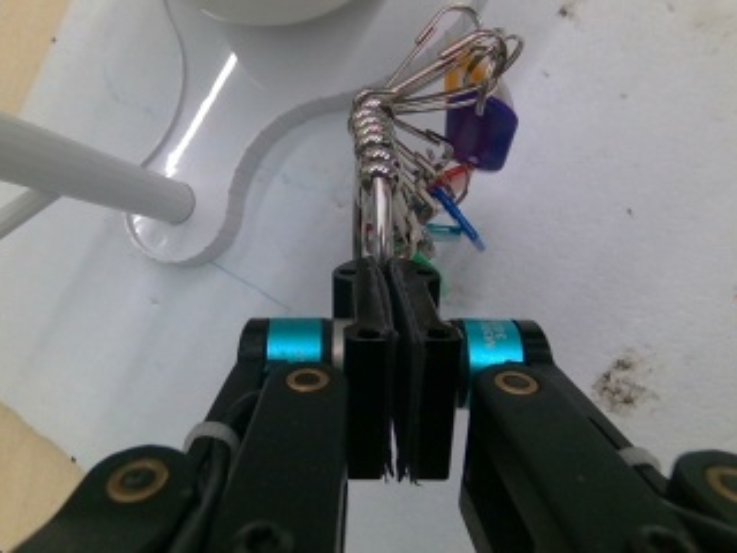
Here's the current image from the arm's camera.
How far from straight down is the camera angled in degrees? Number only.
12
